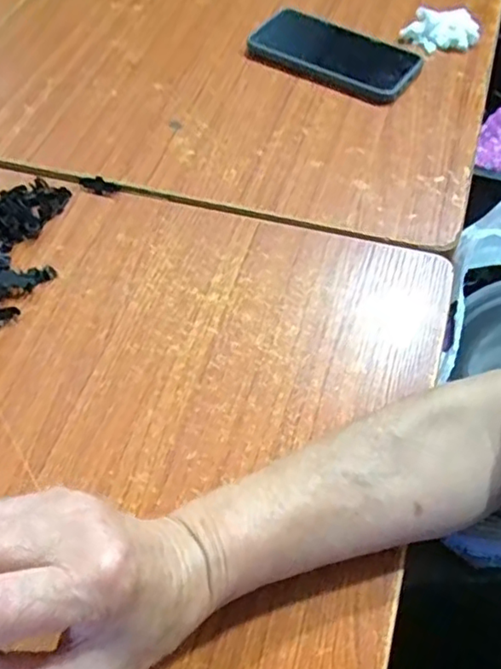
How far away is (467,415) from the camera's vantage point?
1.085ft

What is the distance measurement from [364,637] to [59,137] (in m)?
0.490

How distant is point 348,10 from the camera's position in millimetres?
720

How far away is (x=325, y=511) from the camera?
0.308 meters

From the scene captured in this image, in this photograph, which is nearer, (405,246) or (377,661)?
(377,661)

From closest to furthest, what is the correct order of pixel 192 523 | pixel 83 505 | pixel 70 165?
pixel 83 505 → pixel 192 523 → pixel 70 165

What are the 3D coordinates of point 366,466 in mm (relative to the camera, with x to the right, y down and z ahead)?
(62, 71, 322)

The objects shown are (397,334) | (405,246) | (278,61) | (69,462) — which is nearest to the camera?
(69,462)

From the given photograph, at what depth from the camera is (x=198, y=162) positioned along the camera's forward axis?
55.0 centimetres

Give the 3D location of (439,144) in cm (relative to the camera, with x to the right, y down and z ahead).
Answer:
(17.0, -16.9, 55.1)

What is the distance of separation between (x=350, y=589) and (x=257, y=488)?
8.4cm

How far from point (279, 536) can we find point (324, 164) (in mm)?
348

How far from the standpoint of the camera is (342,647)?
315mm

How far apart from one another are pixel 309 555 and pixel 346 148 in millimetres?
375

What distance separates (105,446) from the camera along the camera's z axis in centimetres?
39.7

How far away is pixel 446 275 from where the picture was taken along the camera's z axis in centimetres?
46.2

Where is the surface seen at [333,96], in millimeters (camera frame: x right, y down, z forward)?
(81, -226, 600)

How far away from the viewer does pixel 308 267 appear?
47.1cm

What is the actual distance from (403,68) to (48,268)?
0.383 m

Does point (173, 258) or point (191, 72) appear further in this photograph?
point (191, 72)

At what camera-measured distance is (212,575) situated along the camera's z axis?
0.943 feet

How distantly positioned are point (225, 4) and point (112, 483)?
57.9 centimetres

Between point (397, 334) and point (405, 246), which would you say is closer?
point (397, 334)
